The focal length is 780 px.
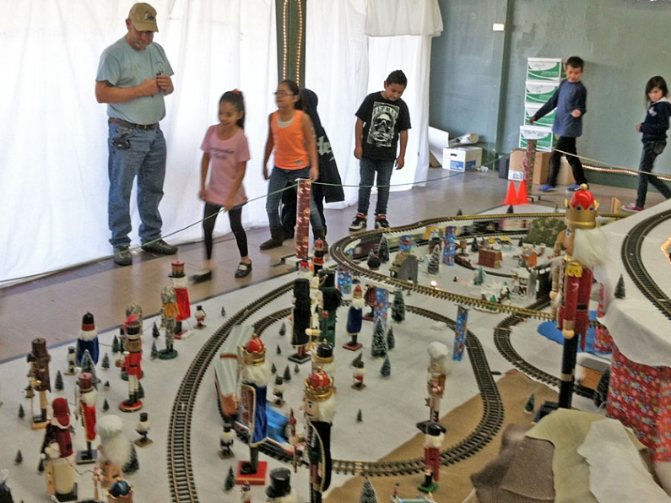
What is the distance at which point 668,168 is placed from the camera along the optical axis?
41.0 feet

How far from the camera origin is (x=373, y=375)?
5.50 metres

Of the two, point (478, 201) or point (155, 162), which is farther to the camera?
point (478, 201)

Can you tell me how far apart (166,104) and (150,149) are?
2.27 feet

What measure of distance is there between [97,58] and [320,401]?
5.69 m

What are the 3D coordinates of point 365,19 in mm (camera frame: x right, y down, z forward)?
(416, -3262, 10959)

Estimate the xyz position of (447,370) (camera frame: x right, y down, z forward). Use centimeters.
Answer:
(63, 66, 434)

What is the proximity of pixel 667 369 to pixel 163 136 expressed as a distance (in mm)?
5932

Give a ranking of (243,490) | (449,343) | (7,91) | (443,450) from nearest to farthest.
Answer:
(243,490) → (443,450) → (449,343) → (7,91)

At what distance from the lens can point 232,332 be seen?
5297 millimetres

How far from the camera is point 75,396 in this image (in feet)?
16.0

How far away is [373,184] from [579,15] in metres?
5.72

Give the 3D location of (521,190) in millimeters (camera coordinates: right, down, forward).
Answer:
(2685, -885, 11242)

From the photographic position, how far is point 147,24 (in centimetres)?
753

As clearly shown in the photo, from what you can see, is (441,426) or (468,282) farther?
(468,282)

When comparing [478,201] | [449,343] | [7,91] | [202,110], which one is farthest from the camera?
[478,201]

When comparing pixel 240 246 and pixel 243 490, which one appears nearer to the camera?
pixel 243 490

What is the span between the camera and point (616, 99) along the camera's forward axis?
12855 mm

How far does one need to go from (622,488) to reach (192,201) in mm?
6777

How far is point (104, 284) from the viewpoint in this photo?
748cm

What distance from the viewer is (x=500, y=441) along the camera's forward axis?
463 centimetres

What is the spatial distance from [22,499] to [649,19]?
38.3 ft

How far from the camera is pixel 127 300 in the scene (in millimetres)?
7047
